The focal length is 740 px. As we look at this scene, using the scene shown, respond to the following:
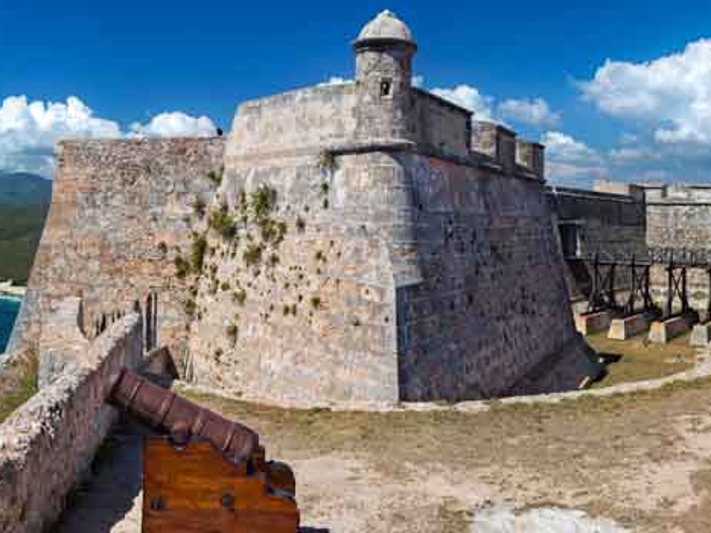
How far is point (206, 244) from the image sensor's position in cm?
1540

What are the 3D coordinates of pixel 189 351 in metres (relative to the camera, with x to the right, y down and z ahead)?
(-3.39, 1.73, 15.09)

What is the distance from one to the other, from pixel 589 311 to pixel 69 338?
2041 centimetres

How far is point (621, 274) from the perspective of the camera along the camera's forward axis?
111ft

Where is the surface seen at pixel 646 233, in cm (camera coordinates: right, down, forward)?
(1510, -170, 3798)

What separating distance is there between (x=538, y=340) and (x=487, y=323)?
332 cm

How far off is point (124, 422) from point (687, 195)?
1397 inches

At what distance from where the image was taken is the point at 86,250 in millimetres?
16397

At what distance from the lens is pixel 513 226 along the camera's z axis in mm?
16922

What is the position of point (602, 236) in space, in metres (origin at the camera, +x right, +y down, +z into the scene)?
(11.43, -1.38, 33.92)

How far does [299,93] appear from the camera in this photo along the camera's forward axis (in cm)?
1318

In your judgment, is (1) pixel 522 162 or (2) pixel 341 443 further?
(1) pixel 522 162

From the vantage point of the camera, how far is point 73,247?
16481 millimetres

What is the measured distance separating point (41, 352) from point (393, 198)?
5883 mm

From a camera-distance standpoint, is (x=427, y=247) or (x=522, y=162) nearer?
(x=427, y=247)

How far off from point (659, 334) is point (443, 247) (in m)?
15.5

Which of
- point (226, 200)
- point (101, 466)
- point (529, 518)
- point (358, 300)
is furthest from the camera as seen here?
point (226, 200)

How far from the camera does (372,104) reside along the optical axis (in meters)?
12.1

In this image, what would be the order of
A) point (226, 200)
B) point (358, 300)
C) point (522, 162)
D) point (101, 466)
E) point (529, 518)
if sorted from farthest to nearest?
point (522, 162) → point (226, 200) → point (358, 300) → point (101, 466) → point (529, 518)

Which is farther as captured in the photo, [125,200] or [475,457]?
[125,200]

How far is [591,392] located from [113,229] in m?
10.8

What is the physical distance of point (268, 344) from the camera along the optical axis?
1304 centimetres

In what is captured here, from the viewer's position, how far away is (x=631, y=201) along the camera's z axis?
36903 millimetres
